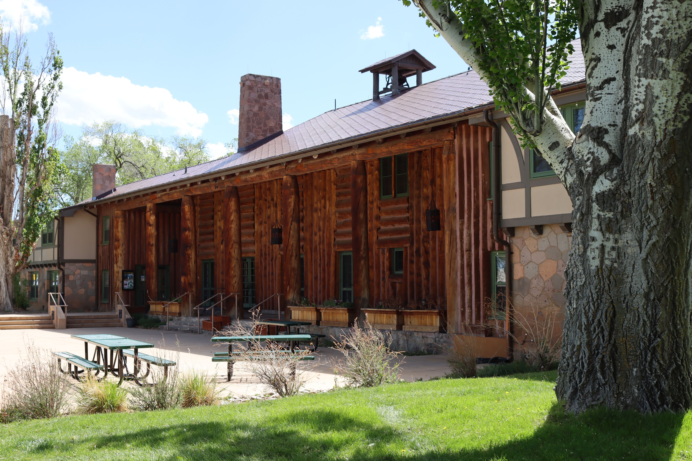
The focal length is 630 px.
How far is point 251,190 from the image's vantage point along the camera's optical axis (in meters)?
21.7

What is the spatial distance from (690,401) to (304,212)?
14.5 metres

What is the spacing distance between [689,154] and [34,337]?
18400 mm

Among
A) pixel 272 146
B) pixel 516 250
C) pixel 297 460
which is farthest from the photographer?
pixel 272 146

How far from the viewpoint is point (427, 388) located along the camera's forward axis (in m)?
7.76

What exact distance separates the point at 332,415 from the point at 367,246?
8.56 meters

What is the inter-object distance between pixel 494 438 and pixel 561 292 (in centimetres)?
565

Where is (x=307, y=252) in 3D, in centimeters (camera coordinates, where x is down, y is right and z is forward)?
(66, -116, 1875)

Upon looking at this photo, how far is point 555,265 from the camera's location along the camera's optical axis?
1050 cm

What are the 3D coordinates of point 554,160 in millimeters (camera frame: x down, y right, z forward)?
(-681, 2013, 6078)

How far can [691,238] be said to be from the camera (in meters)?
5.38

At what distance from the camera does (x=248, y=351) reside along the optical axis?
27.2 ft

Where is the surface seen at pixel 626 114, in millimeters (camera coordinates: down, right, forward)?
(-1021, 2465, 5527)

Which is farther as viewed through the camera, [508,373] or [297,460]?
[508,373]

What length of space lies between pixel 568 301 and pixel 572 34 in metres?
2.71

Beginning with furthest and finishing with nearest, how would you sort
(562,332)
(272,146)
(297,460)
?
(272,146) → (562,332) → (297,460)

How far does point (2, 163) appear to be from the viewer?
25.5 meters

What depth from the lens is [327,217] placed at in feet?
59.7

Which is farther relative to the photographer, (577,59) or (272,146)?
(272,146)

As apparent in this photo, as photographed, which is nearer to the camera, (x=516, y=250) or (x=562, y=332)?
(x=562, y=332)

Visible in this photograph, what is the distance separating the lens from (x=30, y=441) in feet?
18.8

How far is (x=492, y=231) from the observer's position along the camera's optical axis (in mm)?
11633

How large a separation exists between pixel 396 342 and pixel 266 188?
8.86 metres
